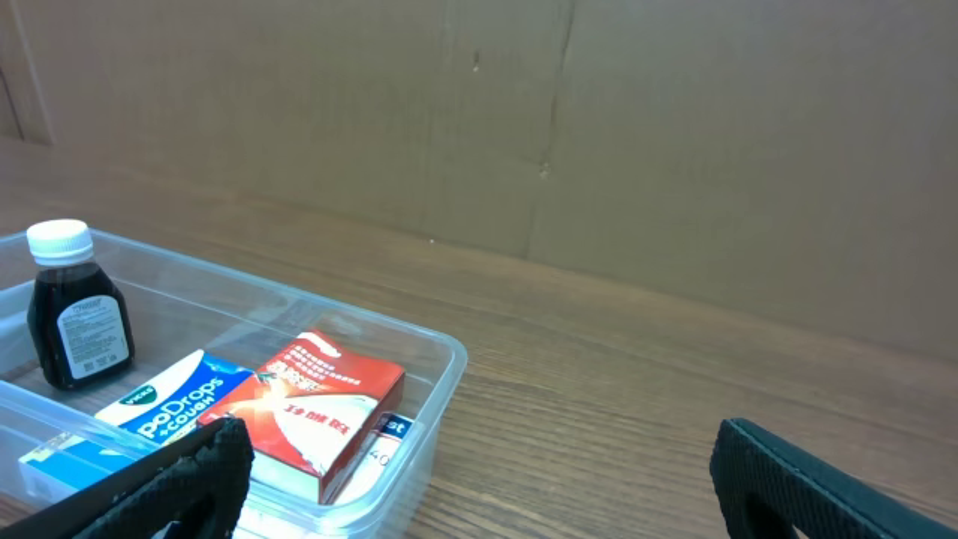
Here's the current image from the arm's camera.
Input: How far forward of the tool tip is the dark bottle, along the tool axis in inches? Answer in JSON.
Output: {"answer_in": 7.8}
Input: Please estimate the fingertips' distance from the red box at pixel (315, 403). [inches] Answer in JSON.
Output: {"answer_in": 7.2}
Input: teleop check: sideways distance from claw to the container at pixel (201, 306) in inches? Answer in JSON. Count right as positive.
Output: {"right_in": -7.6}
Input: 20 in forward along the gripper axis — would that still leave it short of the container at pixel (201, 306)? Answer in JSON.
Output: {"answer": false}
Input: left or right to line up w/ the dark bottle? Answer in JSON.
Output: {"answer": "left"}
